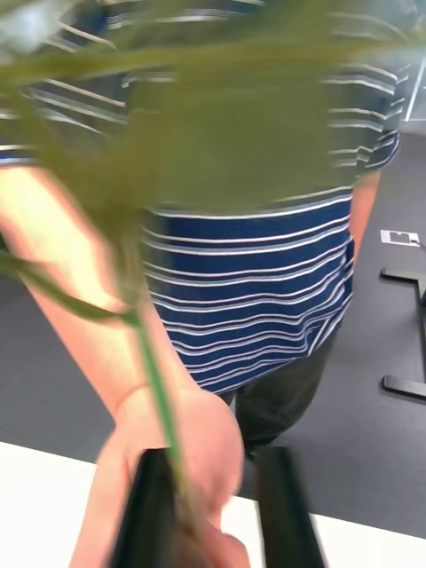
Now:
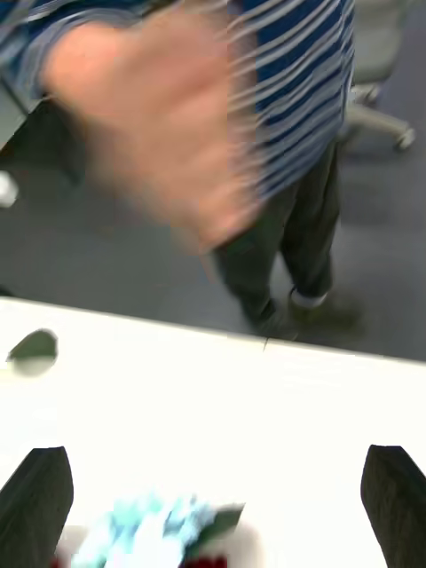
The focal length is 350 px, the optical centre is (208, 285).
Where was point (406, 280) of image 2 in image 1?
[350, 418]
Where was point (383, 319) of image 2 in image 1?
[331, 459]
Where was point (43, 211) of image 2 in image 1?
out of view
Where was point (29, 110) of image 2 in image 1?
out of view
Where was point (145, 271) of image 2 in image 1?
[81, 389]
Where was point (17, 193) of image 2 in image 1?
out of view
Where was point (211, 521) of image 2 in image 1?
out of view
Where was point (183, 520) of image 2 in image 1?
out of view
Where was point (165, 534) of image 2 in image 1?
out of view
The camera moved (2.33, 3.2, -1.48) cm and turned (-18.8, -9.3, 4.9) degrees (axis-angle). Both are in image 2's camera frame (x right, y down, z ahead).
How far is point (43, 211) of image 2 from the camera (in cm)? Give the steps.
Same point in image 1: out of view, so can't triangulate
Depth by eye ≈ 198.3 cm
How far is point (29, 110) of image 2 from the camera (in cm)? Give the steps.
Same point in image 1: out of view, so can't triangulate
Depth by eye ≈ 238.2 cm
